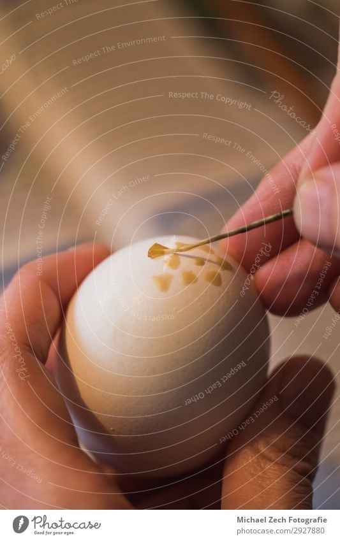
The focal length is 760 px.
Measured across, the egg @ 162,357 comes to 1.7 inches.
